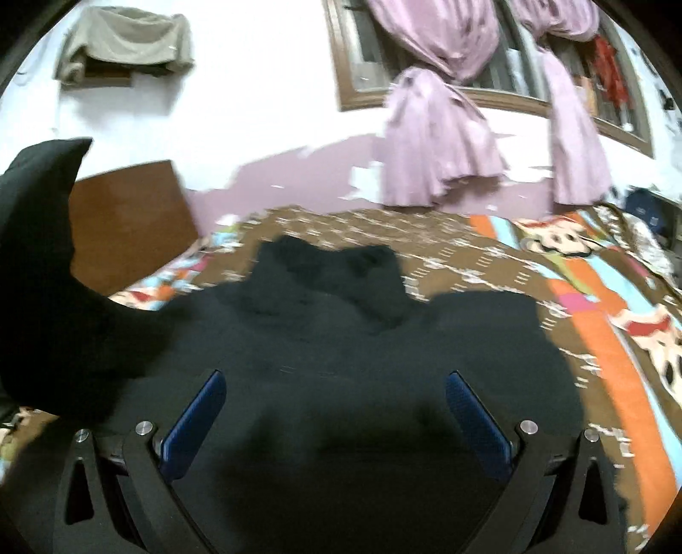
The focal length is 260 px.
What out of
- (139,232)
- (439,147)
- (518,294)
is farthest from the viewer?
(139,232)

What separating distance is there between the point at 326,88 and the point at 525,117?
32.15 inches

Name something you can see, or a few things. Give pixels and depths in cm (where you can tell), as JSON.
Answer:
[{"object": "colourful cartoon bedspread", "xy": [605, 315]}, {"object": "large black jacket", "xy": [349, 341], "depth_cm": 29.5}, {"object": "wooden headboard", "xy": [128, 226], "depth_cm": 78.1}]

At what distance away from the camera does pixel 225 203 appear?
3.743 feet

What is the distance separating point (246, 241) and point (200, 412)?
0.731 m

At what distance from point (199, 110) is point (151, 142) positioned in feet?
0.936

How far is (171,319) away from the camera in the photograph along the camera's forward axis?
0.297m

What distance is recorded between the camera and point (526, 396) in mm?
148

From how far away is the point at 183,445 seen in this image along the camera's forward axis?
0.207 feet

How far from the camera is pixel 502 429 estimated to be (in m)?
0.062

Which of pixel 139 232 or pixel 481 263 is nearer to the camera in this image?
pixel 481 263

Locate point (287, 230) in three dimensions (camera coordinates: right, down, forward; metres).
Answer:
(-0.145, -0.192, 0.732)

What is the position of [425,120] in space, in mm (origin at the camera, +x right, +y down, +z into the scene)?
(306, -610, 719)

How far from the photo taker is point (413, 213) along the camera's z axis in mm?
936

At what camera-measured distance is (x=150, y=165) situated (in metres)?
0.864

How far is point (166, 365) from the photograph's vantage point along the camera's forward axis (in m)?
0.239

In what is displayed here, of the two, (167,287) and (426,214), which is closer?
(167,287)

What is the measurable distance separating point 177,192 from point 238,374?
121.8 centimetres
